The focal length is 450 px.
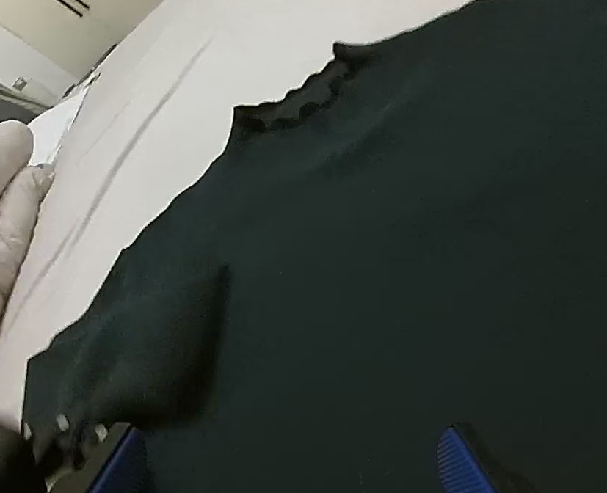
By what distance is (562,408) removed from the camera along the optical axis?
11.4cm

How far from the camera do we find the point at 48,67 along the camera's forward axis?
82.41 inches

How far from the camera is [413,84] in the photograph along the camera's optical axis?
23.6 centimetres

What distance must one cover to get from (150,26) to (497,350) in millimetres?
1256

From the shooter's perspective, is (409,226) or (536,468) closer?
(536,468)

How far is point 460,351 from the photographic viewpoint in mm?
147

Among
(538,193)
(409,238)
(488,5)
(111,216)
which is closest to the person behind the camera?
(538,193)

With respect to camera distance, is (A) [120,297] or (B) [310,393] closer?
(B) [310,393]

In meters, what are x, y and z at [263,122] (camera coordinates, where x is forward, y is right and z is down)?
(0.324, -0.029, -0.092)

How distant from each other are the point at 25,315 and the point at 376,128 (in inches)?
23.56

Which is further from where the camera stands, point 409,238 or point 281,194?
point 281,194

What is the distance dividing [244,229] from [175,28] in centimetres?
75.6

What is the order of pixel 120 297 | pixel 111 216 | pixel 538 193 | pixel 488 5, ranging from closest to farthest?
pixel 538 193
pixel 488 5
pixel 120 297
pixel 111 216

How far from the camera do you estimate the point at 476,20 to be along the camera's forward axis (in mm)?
228

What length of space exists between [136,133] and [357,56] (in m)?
0.410

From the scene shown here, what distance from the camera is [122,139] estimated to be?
2.059ft

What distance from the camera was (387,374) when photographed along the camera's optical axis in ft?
0.529

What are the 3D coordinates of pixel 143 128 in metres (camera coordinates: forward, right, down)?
(0.578, -0.217, -0.167)

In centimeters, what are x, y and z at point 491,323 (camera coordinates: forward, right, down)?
(14.4, 6.5, 2.5)

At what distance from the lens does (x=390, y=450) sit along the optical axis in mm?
144

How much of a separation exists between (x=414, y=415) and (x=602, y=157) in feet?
0.399

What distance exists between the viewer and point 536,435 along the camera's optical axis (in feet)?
0.377

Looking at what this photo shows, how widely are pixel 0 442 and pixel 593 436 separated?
9.34 inches
